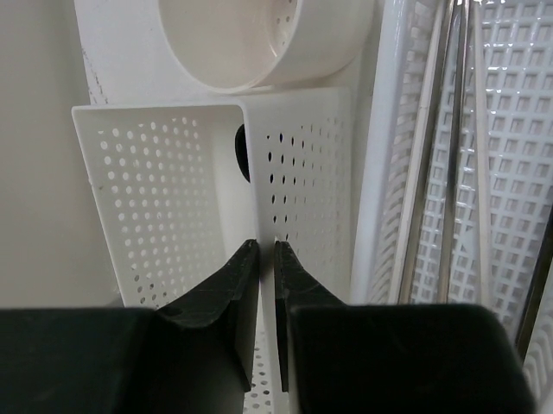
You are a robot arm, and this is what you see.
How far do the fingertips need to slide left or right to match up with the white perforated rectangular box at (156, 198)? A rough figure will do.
About 8 cm to the left.
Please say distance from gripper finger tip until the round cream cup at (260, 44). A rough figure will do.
I estimate 12 cm.
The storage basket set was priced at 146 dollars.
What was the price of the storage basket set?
The storage basket set was priced at 146 dollars.
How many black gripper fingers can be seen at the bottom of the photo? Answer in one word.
Two
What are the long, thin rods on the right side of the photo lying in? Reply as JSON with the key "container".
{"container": "a white basket with a grid of holes"}
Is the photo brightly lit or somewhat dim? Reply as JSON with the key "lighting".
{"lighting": "somewhat dim"}
